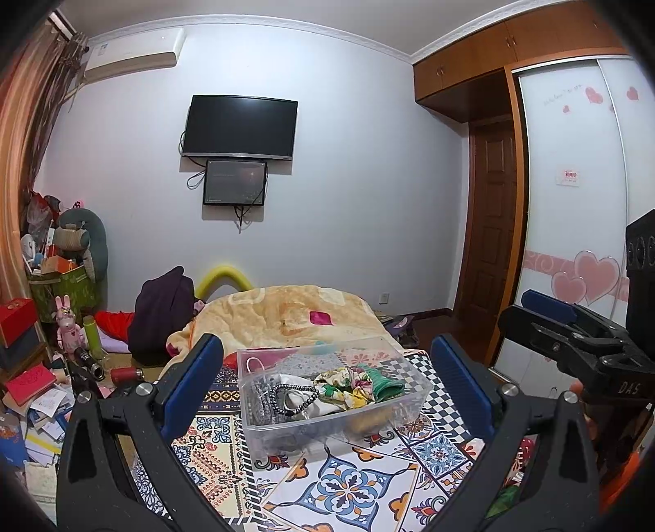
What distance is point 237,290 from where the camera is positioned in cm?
162.5

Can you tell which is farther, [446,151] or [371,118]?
[446,151]

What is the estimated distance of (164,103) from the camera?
1.168 m

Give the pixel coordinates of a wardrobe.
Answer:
(573, 245)

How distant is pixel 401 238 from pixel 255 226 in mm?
1181

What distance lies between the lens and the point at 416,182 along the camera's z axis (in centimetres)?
197.8

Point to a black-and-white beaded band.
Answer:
[287, 397]

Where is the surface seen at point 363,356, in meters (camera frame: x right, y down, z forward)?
(0.067, 0.172, 0.445)

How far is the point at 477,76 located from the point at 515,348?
1.802m

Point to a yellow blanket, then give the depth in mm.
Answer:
[287, 315], 895 mm

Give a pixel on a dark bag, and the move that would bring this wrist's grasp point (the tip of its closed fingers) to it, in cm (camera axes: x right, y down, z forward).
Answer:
(162, 311), offset (-59.9, 13.7, 62.8)

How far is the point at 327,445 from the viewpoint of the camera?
0.893 ft

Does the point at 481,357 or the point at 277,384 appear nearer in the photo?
the point at 277,384

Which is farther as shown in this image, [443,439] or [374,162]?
[374,162]

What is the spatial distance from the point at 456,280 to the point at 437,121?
5.219 feet

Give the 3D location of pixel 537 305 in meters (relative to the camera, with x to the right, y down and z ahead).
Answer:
(0.185, 0.037, 0.163)

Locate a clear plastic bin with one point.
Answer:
(328, 422)

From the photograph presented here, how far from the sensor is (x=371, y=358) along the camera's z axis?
455mm

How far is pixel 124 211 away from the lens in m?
1.236

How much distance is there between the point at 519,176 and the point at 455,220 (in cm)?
120.4

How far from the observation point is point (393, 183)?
6.228ft

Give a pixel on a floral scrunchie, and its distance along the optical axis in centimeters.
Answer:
[342,387], 32.2 centimeters

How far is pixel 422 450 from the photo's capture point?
0.256 meters
